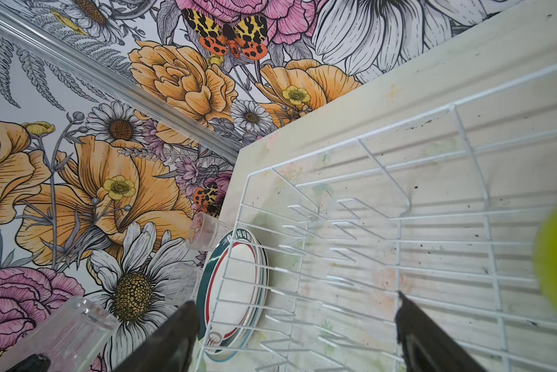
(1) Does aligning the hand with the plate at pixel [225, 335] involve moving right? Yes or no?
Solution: no
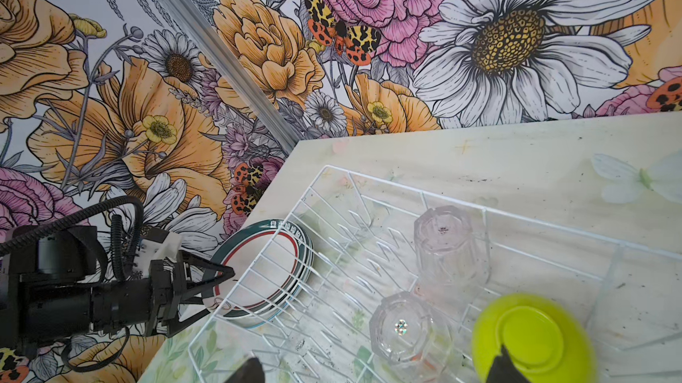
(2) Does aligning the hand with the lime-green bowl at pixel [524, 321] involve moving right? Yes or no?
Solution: yes
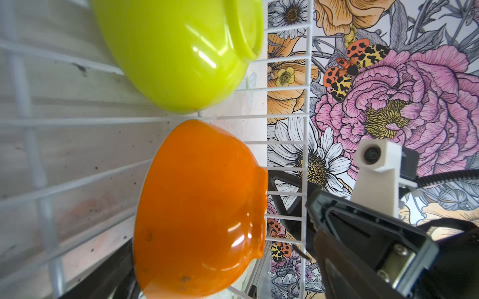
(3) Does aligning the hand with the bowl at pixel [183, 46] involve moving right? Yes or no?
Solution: no
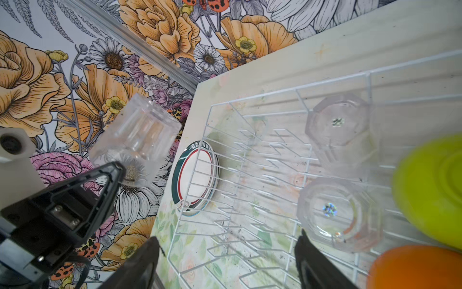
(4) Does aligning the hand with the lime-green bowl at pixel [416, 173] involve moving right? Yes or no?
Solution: yes
